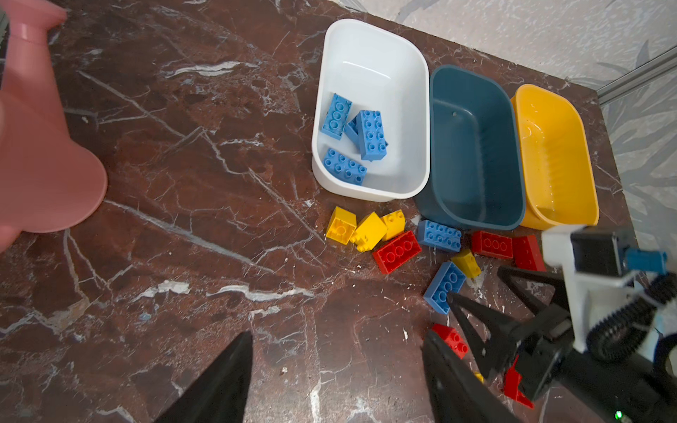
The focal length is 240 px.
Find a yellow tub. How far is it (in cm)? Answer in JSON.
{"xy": [555, 157], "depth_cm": 47.3}
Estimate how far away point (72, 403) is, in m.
0.225
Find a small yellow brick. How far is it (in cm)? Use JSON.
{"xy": [393, 219], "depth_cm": 32.8}
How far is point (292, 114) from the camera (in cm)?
35.6
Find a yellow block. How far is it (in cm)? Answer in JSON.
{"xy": [344, 219], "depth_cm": 31.1}
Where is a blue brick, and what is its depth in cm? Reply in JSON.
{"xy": [435, 235], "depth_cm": 35.7}
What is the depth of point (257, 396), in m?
0.266
